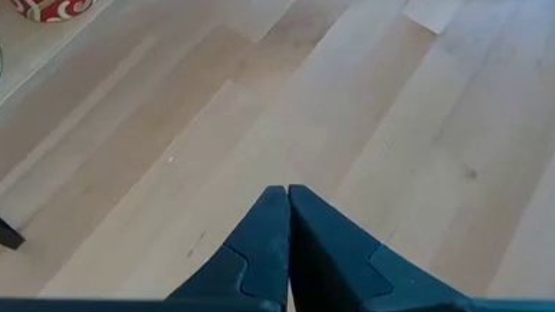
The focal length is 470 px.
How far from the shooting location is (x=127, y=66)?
1.427 feet

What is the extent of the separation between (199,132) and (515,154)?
0.29m

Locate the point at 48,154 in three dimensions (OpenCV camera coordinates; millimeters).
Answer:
(-203, -1, 395)

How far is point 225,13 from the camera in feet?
1.54

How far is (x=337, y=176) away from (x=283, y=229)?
1.103 feet

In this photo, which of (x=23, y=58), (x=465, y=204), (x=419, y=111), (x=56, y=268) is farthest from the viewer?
(x=419, y=111)

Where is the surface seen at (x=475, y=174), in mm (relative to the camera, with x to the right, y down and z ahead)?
(173, 16, 428)

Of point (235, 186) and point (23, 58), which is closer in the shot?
point (23, 58)

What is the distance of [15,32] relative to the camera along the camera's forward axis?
272 millimetres

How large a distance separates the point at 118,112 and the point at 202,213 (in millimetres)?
123

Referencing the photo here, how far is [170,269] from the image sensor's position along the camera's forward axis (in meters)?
0.37

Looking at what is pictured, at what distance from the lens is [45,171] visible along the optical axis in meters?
0.39

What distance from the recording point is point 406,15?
489mm

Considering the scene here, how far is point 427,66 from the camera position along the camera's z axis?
0.47m

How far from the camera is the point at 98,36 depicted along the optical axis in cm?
44.4

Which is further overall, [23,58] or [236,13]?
[236,13]

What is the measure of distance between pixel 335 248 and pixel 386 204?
345mm

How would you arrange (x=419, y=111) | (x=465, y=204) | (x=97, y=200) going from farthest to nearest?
(x=419, y=111) → (x=465, y=204) → (x=97, y=200)

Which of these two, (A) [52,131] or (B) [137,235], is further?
(A) [52,131]

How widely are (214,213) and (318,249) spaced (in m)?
0.32

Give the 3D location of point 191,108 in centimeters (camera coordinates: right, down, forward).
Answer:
(-8.0, -4.4, 42.6)

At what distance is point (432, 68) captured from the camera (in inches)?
18.38

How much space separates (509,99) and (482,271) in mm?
170
